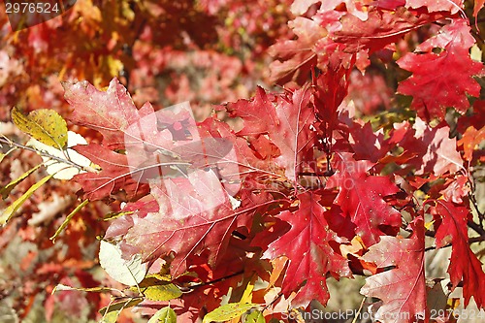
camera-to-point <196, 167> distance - 84.4 cm.
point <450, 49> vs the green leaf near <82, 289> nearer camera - The green leaf near <82, 289>.
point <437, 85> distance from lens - 99.0 cm.
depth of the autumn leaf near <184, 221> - 81.5 cm.
